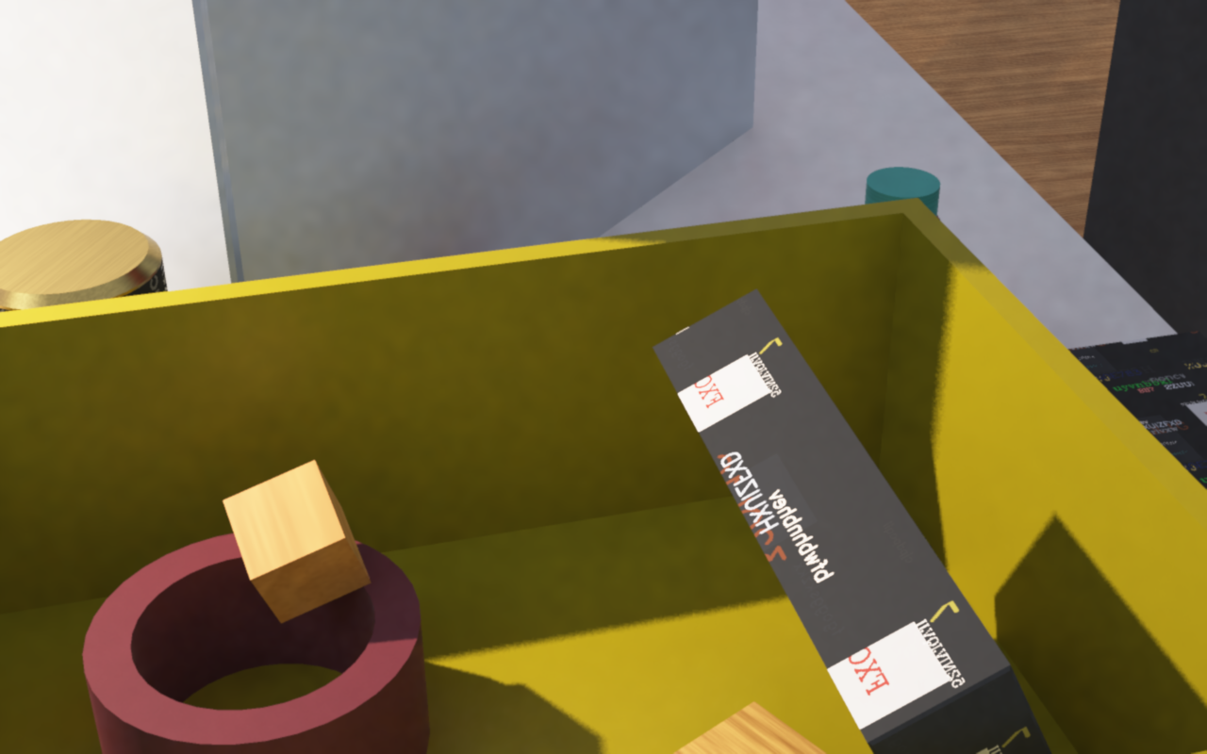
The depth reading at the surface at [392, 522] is sixty-four centimetres.
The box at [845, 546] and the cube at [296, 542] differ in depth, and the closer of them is the box.
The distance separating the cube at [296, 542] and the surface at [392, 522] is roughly eleven centimetres.
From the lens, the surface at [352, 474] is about sixty-two centimetres away.
